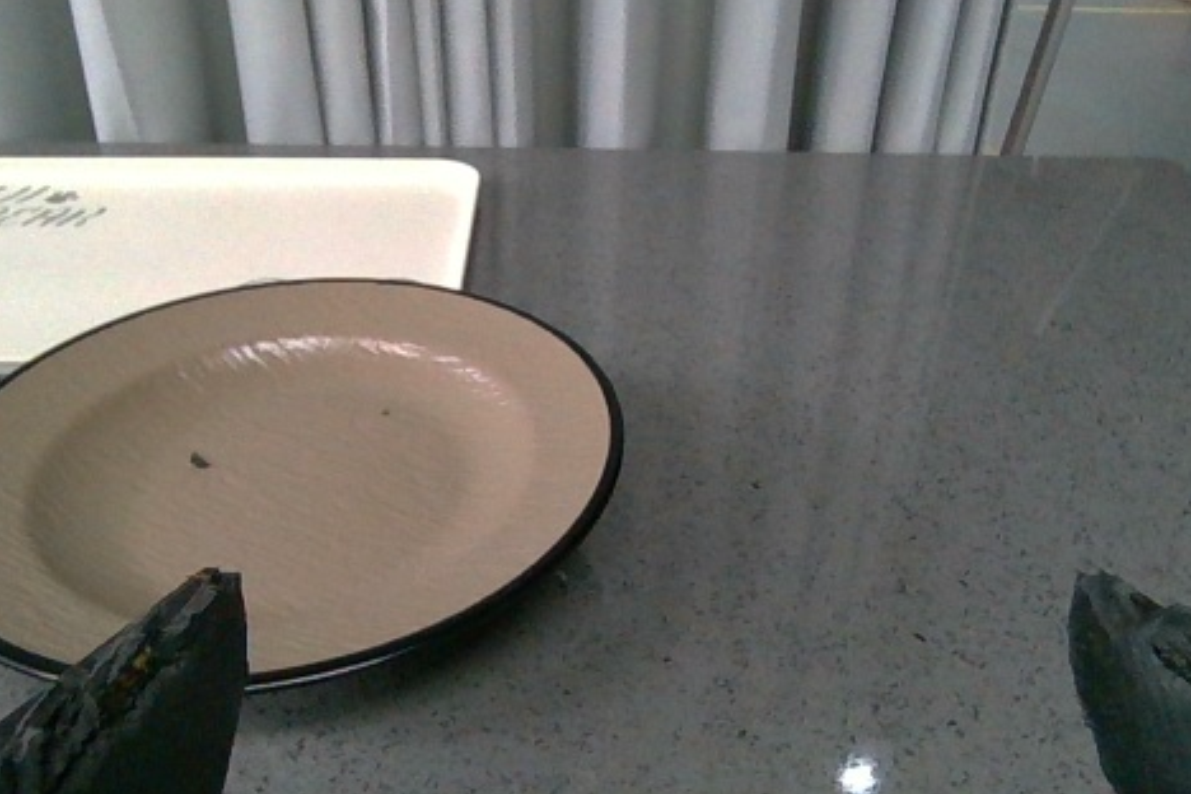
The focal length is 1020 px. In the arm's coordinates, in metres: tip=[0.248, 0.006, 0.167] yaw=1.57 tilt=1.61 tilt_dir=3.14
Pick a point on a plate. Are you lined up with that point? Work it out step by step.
Plate: at (589, 421)
Spot straight below the gripper: below the image
Error right in the image: about 0.001 m
Error up in the image: about 0.217 m
Image right, in the arm's axes = (cos(yaw), sin(yaw)) = (cos(1.57), sin(1.57)) = (0.001, 1.000)
Image up, in the arm's axes = (-sin(yaw), cos(yaw)) = (-1.000, 0.001)
Move = error right * image right + error up * image up = 0.001 * (0.001, 1.000) + 0.217 * (-1.000, 0.001) = (-0.217, 0.001) m
Target = tip + move = (0.248, 0.006) + (-0.217, 0.001) = (0.031, 0.007) m
Distance to move = sqrt((-0.217)^2 + 0.001^2) = 0.217 m
Lined up (within 0.02 m)? 0.217 >= 0.02, so no
